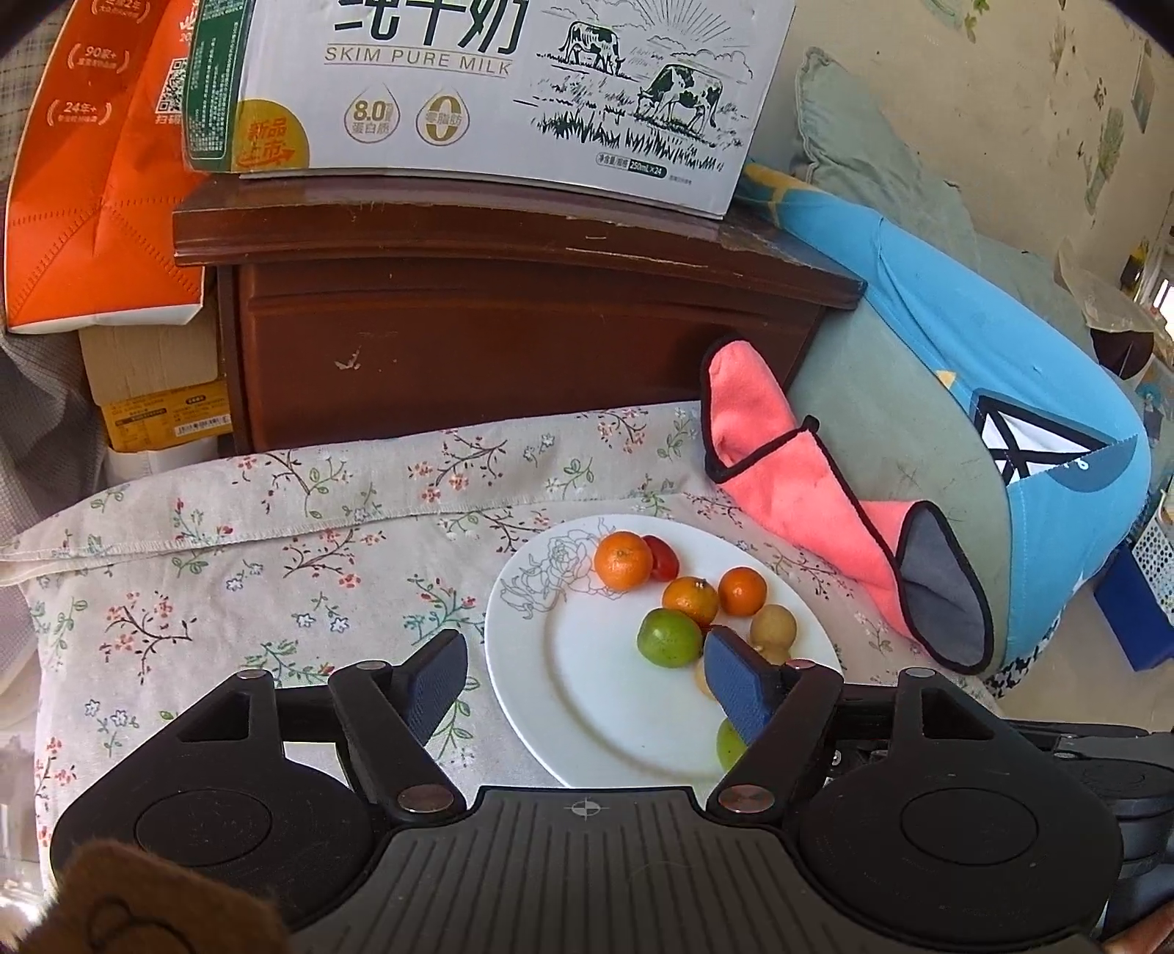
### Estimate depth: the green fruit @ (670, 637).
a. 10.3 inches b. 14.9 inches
a

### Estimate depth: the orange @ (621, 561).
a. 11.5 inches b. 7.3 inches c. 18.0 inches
a

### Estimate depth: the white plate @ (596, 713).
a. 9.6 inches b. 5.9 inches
a

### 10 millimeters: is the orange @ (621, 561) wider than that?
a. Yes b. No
a

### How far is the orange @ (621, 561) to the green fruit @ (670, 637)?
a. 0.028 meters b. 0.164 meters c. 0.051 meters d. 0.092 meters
c

